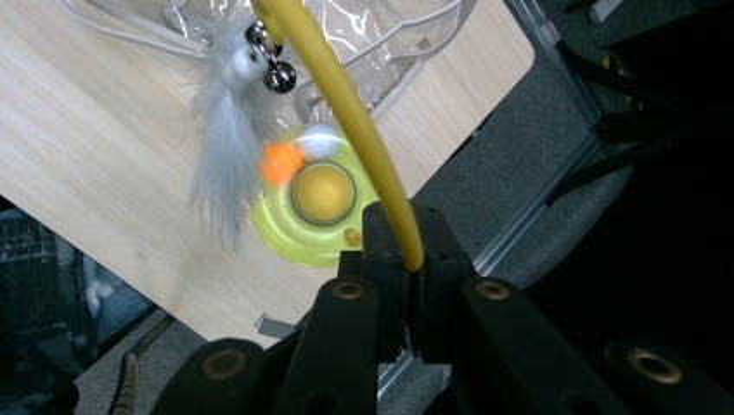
**Question:** I need to know which of the spot at (x=134, y=37) and the spot at (x=565, y=173) is farther from the camera.
**Answer:** Of the spot at (x=134, y=37) and the spot at (x=565, y=173), the more remote from the camera is the spot at (x=565, y=173).

**Question:** Relative to the spot at (x=21, y=44), how far back does the spot at (x=591, y=151) sit?
**Answer:** The extra depth of the spot at (x=591, y=151) over the spot at (x=21, y=44) is 3.5 feet.

**Question:** The spot at (x=402, y=37) — depth?
**Answer:** The z-distance from the camera to the spot at (x=402, y=37) is 1.6 feet.

**Question:** Say the depth of the spot at (x=560, y=215).
**Answer:** The distance between the lens and the spot at (x=560, y=215) is 4.7 feet.

**Question:** Estimate the distance between the camera and the spot at (x=611, y=165).
**Answer:** The estimated depth of the spot at (x=611, y=165) from the camera is 4.2 feet.

**Question:** how far the spot at (x=565, y=173) from the spot at (x=21, y=44)
**Answer:** A straight line from the spot at (x=565, y=173) to the spot at (x=21, y=44) would be 4.9 feet long.

